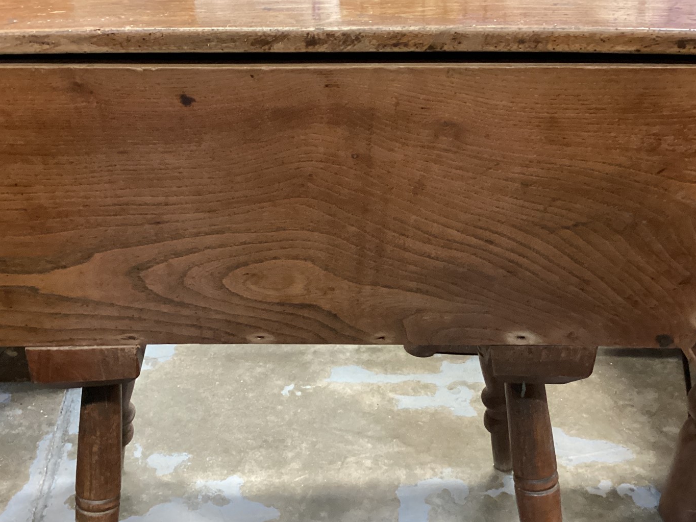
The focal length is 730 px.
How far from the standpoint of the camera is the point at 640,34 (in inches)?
26.4

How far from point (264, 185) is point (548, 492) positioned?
0.60 metres

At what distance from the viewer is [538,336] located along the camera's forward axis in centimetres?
90

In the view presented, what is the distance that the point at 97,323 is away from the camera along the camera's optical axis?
85 centimetres

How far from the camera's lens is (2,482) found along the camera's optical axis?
1385 millimetres

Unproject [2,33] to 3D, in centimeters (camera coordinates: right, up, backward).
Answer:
(-31, 20, -63)

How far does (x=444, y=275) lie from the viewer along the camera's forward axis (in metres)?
0.84

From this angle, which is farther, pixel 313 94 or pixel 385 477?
pixel 385 477

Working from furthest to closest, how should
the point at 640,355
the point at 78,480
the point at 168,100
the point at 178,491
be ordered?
the point at 640,355
the point at 178,491
the point at 78,480
the point at 168,100

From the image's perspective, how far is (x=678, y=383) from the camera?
1772 mm

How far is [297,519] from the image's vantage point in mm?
1363

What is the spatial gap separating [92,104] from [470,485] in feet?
3.52

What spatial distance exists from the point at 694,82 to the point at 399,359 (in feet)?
3.84

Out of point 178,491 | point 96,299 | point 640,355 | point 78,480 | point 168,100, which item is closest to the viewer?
point 168,100

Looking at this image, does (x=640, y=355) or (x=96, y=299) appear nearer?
(x=96, y=299)

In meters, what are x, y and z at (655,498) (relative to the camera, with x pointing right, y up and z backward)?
(0.59, -0.45, -1.45)

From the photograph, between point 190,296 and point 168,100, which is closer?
point 168,100

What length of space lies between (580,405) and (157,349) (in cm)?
98

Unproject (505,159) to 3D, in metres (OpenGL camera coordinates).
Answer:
(0.16, 0.10, -0.75)

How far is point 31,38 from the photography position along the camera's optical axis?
632 mm

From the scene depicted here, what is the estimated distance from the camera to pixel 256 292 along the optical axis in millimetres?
836

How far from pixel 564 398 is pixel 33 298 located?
4.05ft

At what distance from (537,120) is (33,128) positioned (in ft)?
1.61
